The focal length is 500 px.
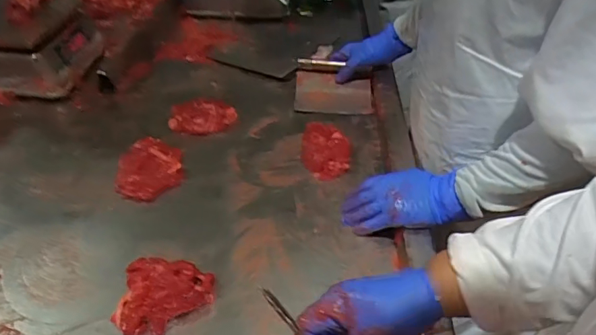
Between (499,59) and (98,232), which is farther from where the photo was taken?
(98,232)

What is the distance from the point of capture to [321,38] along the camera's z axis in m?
1.169

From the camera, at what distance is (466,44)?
1.914 ft

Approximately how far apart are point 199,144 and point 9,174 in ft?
1.027

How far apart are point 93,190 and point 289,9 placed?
62.3 centimetres

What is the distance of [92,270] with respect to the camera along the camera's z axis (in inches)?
26.44

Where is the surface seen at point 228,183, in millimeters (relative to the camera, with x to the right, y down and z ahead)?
(-111, 26, 796)

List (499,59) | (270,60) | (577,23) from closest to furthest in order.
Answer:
(577,23)
(499,59)
(270,60)

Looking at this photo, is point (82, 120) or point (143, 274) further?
point (82, 120)

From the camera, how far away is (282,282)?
643mm

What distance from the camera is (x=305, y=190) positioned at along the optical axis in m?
0.770

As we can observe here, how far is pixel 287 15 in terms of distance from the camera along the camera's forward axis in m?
1.148

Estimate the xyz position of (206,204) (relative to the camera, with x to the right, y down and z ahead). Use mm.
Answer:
(-138, 56, 748)

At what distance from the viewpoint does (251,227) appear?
708 millimetres

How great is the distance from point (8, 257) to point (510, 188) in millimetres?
673

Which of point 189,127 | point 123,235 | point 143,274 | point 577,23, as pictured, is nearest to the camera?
point 577,23

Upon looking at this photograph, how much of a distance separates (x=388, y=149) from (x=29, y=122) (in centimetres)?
66.7

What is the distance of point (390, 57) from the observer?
0.877 metres

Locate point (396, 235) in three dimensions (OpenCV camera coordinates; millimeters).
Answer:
(136, 93, 683)

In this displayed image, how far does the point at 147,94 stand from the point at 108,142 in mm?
137

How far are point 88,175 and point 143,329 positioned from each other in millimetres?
334

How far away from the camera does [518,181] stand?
0.554 meters

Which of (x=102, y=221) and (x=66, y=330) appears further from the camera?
(x=102, y=221)
